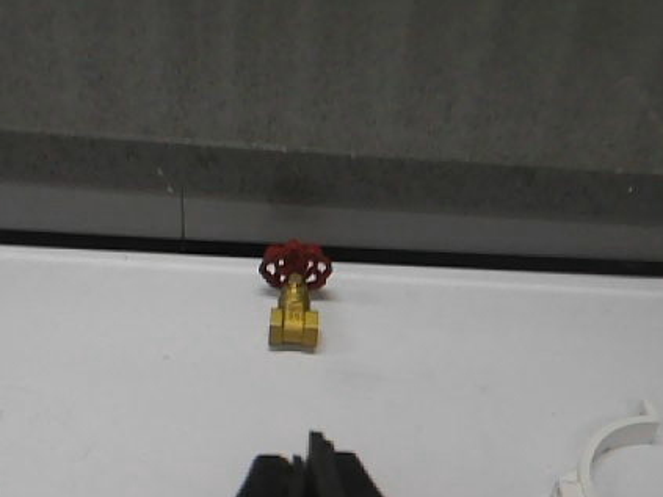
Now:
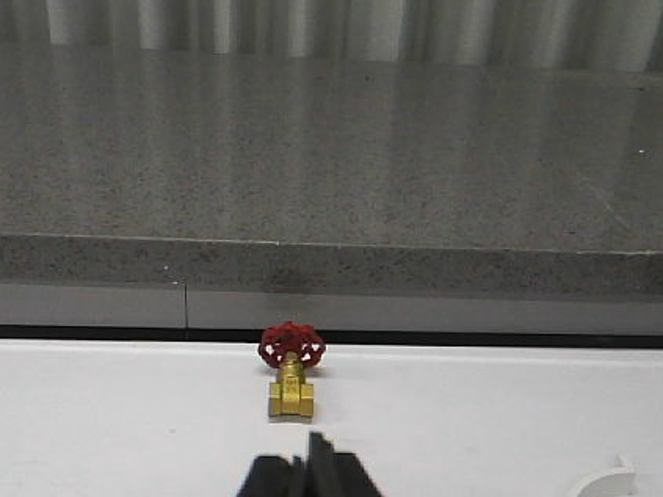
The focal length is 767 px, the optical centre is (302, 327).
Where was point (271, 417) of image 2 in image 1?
[272, 346]
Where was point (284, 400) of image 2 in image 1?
[286, 328]
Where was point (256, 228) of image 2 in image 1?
[260, 129]
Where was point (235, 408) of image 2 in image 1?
[234, 331]
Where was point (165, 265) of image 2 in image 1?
[158, 169]
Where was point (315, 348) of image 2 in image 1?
[322, 270]
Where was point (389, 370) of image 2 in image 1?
[400, 293]
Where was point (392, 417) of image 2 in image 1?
[402, 347]
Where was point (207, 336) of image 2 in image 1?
[204, 247]
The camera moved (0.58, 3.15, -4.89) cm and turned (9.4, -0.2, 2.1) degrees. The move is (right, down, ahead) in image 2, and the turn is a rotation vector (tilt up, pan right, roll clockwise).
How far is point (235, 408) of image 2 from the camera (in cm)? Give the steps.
Same point in image 1: (234, 331)
Lens distortion: small
Without the rotation = (234, 331) rotated by (-9.4, 0.2, -2.1) degrees = (238, 461)
Parallax in y = 461 − 408 = 53 px
Pixels from centre = 461 − 327 = 134 px
Depth = (focal length × move down − pixels from centre × move ahead) ÷ parallax = (767 × 3.15 − 134 × (-4.89)) ÷ 53 = (2416.05 − (-655.26)) ÷ 53 = 3071.31 ÷ 53 = 57.9 cm
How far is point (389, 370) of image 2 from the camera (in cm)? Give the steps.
Same point in image 1: (400, 293)
Lens distortion: small
Without the rotation = (400, 293) rotated by (-9.4, 0.2, -2.1) degrees = (404, 416)
Parallax in y = 416 − 370 = 46 px
Pixels from centre = 416 − 327 = 89 px
Depth = (focal length × move down − pixels from centre × move ahead) ÷ parallax = (767 × 3.15 − 89 × (-4.89)) ÷ 46 = (2416.05 − (-435.21)) ÷ 46 = 2851.26 ÷ 46 = 62.0 cm
